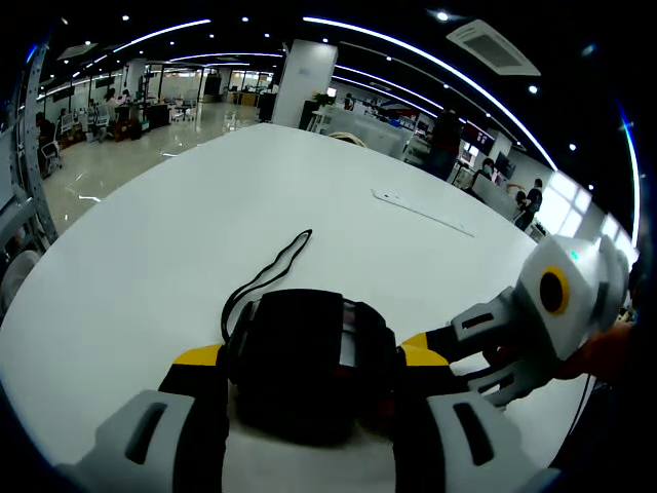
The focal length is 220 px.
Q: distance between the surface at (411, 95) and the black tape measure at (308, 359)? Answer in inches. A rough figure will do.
My estimate is 255 in.

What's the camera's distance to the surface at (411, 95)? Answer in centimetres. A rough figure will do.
Around 435 cm.

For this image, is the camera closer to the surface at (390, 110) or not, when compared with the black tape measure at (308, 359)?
no

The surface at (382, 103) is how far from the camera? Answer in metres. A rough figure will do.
Roughly 4.75 m.

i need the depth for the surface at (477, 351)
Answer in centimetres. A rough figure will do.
It's about 12 cm away.

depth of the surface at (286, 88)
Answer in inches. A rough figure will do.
Somewhere near 155 in.

